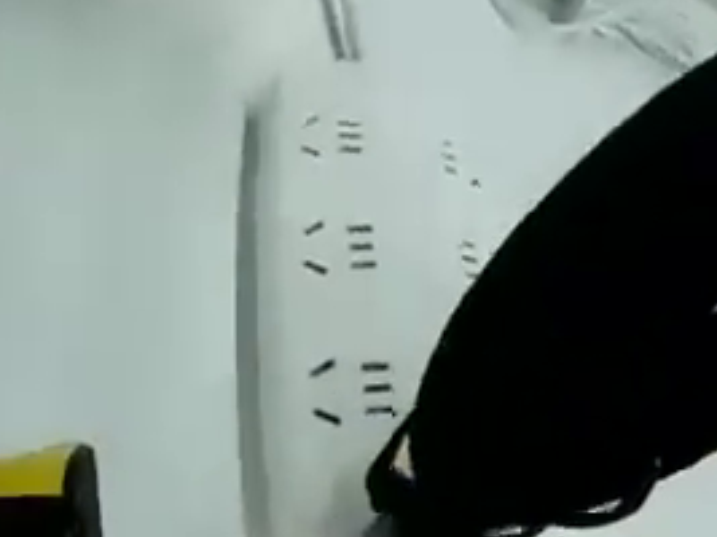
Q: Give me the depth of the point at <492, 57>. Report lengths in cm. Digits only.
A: 33.3
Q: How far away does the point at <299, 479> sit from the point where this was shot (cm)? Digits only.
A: 14.6
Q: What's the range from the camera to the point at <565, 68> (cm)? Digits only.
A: 36.3
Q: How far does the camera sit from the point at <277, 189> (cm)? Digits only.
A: 19.2
